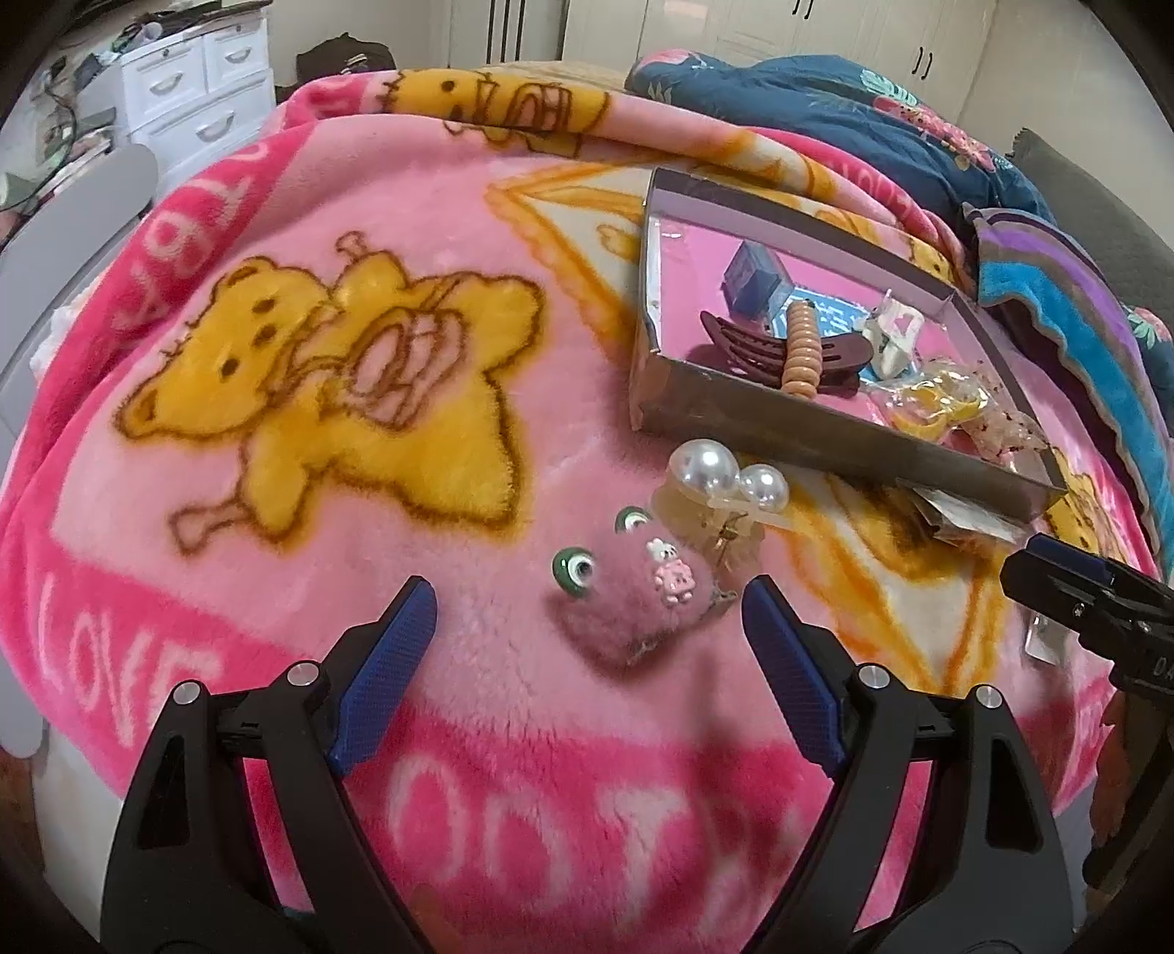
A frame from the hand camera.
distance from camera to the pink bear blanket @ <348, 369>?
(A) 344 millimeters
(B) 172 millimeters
(B)
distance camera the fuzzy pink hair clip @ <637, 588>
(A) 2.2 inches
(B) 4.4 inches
(B)
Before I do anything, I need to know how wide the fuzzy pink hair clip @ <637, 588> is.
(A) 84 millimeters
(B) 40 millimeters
(B)
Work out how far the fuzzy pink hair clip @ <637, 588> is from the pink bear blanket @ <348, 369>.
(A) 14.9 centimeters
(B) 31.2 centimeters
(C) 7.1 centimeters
(A)
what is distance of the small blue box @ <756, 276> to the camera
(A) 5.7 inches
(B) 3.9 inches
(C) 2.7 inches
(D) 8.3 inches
(D)
